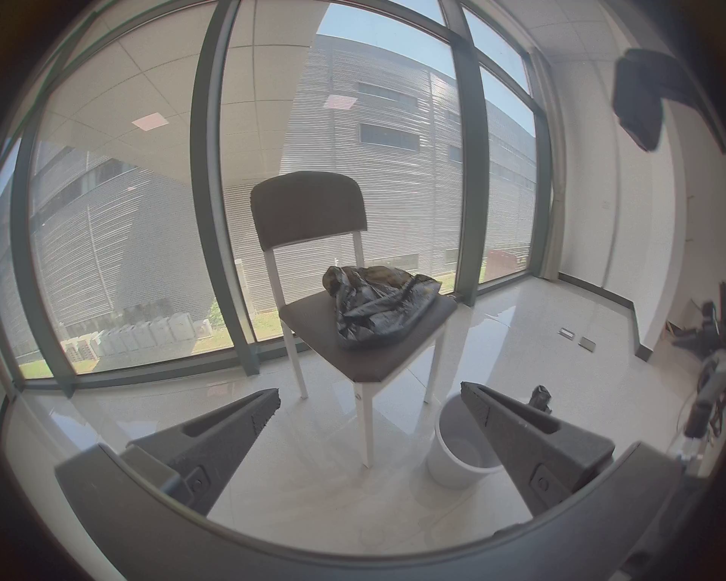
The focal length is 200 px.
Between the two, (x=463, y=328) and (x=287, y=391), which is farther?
(x=463, y=328)

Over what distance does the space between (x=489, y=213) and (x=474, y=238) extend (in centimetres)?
40.1

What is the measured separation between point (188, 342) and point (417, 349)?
3.567ft

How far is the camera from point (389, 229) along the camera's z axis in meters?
1.043

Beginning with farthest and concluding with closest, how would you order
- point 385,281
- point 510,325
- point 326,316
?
1. point 510,325
2. point 385,281
3. point 326,316

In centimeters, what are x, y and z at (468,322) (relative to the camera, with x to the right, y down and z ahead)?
(68.9, 20.1, 118.4)

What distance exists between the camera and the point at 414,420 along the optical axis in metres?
0.615

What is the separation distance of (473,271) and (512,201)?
97.4 centimetres

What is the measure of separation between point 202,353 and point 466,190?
1.883 meters

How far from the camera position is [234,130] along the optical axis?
564 mm

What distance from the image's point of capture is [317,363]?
2.967 ft

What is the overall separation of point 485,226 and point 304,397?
1.435 meters

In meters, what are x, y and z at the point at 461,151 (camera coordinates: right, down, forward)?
(0.667, -0.956, 1.070)

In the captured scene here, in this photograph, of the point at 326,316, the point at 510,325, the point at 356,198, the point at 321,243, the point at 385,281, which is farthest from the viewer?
the point at 510,325

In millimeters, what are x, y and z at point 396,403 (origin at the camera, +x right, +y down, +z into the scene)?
(128, 433, 690)

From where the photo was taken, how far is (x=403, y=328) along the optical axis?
0.369 m

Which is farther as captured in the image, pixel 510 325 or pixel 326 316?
pixel 510 325

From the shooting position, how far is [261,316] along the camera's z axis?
904 mm

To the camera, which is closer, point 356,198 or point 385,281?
point 385,281

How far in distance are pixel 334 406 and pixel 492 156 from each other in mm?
1970

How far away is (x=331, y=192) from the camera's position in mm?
571

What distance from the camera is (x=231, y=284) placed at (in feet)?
2.250

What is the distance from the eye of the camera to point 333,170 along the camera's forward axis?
2.664ft
